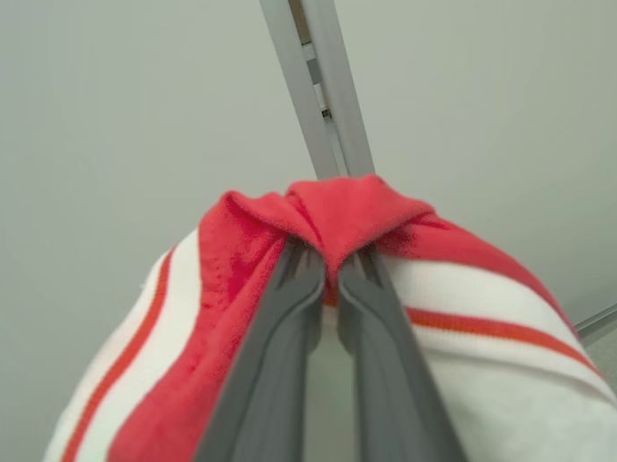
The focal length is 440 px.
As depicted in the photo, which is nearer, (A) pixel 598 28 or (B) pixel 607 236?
(A) pixel 598 28

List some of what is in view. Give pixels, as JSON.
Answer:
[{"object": "garment", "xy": [502, 311]}]

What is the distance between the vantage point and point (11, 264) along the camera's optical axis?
20.10 inches

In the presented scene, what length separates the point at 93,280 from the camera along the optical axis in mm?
545

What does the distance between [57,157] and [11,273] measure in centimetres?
15.9

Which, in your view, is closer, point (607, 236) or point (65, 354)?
point (65, 354)

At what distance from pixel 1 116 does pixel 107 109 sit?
0.10 m

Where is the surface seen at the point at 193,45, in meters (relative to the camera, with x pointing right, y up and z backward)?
(-0.123, 0.201, -0.454)

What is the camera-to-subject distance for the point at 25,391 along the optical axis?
0.59m

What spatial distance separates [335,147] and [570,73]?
1.154 ft

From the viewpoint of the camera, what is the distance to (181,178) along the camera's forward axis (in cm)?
51.5

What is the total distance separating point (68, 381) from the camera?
0.60 meters

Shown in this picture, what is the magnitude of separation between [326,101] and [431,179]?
0.19 meters

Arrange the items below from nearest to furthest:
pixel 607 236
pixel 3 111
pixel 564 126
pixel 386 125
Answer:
pixel 3 111 < pixel 386 125 < pixel 564 126 < pixel 607 236

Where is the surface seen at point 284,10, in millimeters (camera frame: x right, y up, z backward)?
(-27, 244, -460)

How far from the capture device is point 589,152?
64.9cm

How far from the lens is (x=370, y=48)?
50.2 cm

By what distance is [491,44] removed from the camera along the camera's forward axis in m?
0.54
